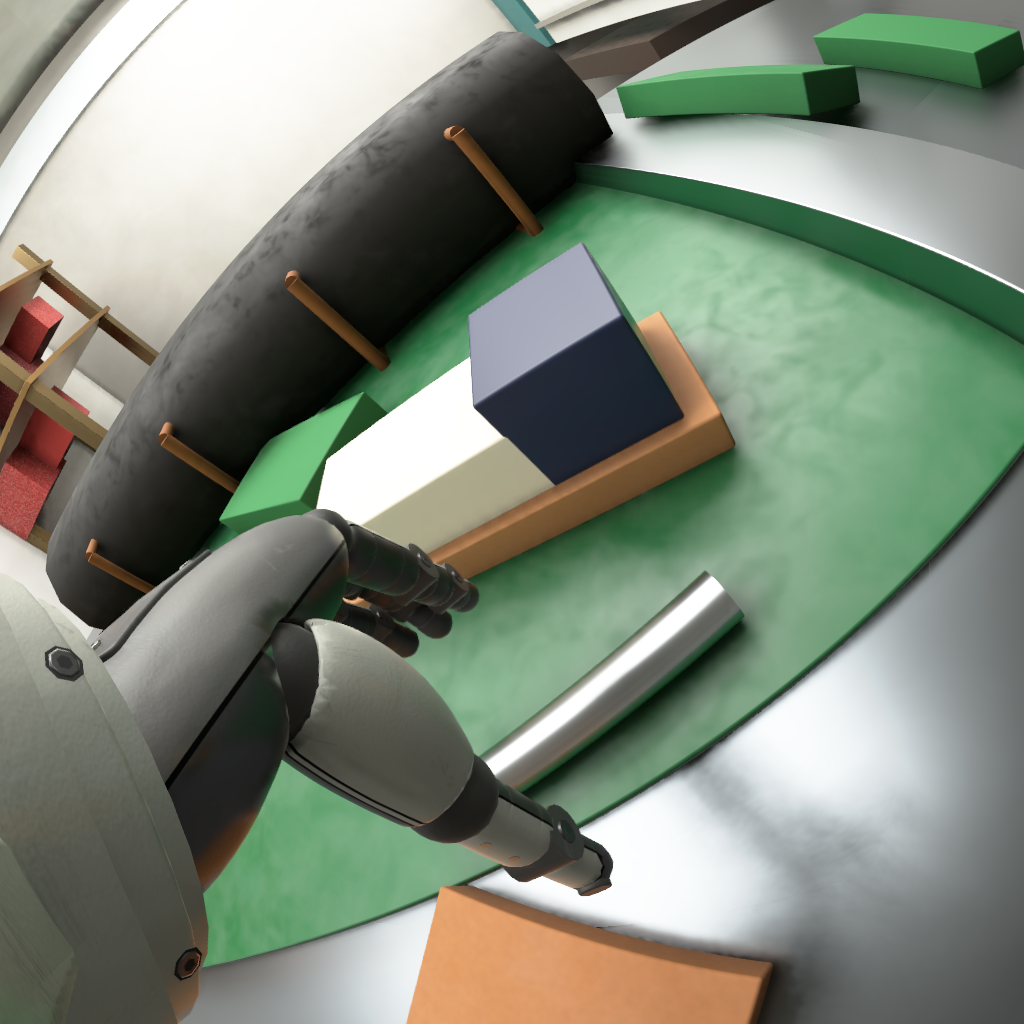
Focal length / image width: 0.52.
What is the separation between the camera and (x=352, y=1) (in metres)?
1.722

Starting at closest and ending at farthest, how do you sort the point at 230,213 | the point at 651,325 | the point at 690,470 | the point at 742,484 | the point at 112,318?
1. the point at 742,484
2. the point at 690,470
3. the point at 651,325
4. the point at 112,318
5. the point at 230,213

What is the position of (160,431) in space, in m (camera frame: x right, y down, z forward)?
(-0.466, -0.107, 0.596)

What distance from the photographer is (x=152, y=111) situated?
5.628 ft

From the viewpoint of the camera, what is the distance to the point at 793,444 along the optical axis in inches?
9.96

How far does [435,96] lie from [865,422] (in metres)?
0.592

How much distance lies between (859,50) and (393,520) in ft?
2.506

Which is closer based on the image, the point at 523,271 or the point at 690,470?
the point at 690,470

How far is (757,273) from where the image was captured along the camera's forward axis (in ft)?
1.084

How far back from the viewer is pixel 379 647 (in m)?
0.080

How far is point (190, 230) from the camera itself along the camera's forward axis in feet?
7.215

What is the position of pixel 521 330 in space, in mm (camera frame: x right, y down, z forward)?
(5, -93, 262)

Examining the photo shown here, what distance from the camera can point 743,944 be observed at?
152mm

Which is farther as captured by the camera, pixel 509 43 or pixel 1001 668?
pixel 509 43

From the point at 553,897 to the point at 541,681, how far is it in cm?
11.5

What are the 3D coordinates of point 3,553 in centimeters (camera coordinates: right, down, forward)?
(-196.3, 16.0, 138.7)

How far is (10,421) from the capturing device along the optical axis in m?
1.243

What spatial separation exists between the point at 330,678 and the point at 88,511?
842 mm

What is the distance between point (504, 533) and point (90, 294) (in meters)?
3.221

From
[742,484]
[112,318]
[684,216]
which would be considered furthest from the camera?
[112,318]

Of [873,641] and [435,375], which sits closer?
[873,641]

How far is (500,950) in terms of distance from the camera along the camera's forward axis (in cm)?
18.4

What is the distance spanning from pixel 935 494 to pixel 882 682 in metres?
0.090
